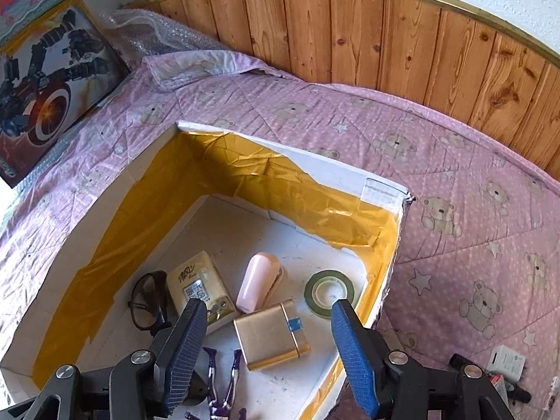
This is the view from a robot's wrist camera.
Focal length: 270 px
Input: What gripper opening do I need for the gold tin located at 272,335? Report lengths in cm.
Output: 5.1 centimetres.
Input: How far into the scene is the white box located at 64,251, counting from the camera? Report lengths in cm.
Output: 18.5 centimetres.
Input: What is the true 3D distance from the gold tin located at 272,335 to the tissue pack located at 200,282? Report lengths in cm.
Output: 9.3 centimetres.
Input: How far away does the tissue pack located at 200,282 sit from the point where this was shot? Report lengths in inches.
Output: 10.0 inches.
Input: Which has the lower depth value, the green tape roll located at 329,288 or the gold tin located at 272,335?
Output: The gold tin.
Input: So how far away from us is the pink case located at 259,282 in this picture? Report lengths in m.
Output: 0.237 metres.
